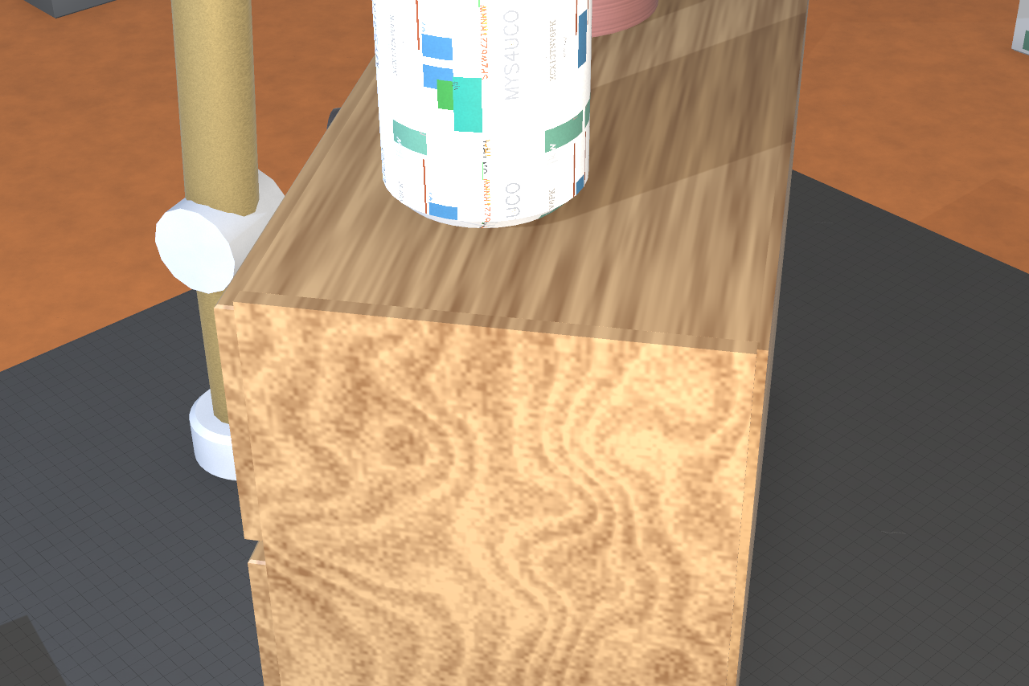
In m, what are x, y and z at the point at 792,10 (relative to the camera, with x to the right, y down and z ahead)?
(0.125, -0.149, 0.727)

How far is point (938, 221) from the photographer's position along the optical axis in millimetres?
2552

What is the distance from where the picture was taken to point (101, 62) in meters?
3.076

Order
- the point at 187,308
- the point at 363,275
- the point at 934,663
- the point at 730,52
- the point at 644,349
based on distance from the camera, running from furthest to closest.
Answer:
1. the point at 187,308
2. the point at 934,663
3. the point at 730,52
4. the point at 363,275
5. the point at 644,349

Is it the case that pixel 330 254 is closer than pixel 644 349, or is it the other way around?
pixel 644 349

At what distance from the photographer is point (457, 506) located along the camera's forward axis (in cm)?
55.9

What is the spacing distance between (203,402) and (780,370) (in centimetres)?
38.5

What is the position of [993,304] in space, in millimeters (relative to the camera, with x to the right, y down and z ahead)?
(344, -28, 1166)

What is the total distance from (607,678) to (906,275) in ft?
2.237

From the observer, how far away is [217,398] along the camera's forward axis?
98.9cm

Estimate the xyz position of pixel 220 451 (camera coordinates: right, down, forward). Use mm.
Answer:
(-179, 67, 990)

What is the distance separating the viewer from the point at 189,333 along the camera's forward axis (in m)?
1.143

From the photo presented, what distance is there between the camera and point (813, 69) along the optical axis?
3024mm

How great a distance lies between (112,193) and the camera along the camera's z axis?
8.685ft

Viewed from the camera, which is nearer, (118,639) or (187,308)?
(118,639)

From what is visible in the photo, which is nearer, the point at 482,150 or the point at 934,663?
the point at 482,150

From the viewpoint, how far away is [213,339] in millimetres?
962

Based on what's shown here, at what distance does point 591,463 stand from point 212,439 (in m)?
0.497

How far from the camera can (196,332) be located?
114.4cm

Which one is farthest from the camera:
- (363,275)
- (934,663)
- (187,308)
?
(187,308)

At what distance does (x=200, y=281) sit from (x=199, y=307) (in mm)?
34

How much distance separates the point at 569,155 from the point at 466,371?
0.293 ft

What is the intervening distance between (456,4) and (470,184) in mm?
65
